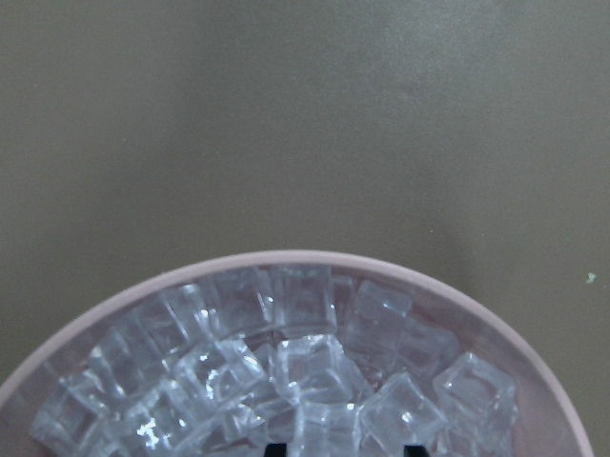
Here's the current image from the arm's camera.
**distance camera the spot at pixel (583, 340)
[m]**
About 0.242 m.

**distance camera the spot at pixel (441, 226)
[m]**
About 0.227 m.

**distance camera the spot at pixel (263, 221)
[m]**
About 0.217 m.

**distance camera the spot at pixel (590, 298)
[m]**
About 0.240 m.

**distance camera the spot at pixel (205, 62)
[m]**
About 0.208 m.

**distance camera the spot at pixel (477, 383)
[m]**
About 0.158 m.

